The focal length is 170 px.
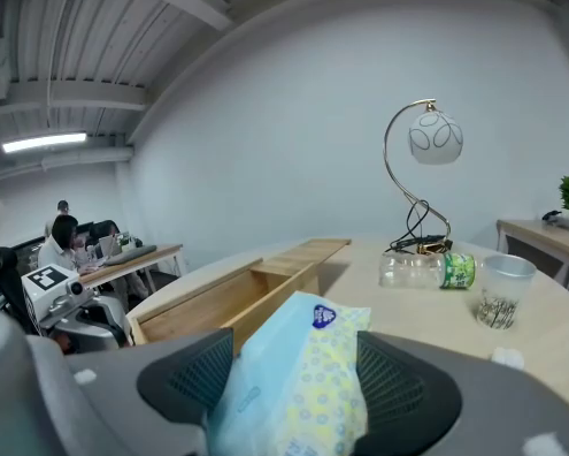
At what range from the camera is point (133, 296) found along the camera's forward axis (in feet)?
5.542

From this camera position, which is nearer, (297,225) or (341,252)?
(341,252)

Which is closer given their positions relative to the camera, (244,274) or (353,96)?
(244,274)

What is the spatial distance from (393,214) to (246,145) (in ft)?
4.049

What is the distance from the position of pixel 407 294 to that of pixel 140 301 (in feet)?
8.544

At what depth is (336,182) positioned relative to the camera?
1115mm

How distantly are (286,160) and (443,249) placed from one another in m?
1.120

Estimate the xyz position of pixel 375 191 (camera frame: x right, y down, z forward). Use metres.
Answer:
(0.568, -0.238, 1.009)

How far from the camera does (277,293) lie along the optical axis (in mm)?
185

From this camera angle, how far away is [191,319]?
0.207 metres

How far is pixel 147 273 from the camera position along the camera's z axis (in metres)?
2.014

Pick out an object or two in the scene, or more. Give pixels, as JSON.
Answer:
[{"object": "tissue pack", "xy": [284, 442]}]

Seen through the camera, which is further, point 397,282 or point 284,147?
point 284,147

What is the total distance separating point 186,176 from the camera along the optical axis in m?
1.832

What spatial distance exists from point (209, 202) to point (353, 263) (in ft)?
5.392

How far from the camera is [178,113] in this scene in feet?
5.645

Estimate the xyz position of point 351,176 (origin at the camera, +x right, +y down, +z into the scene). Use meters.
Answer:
(0.427, -0.337, 1.063)

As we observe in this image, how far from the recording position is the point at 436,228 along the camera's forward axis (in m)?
0.856
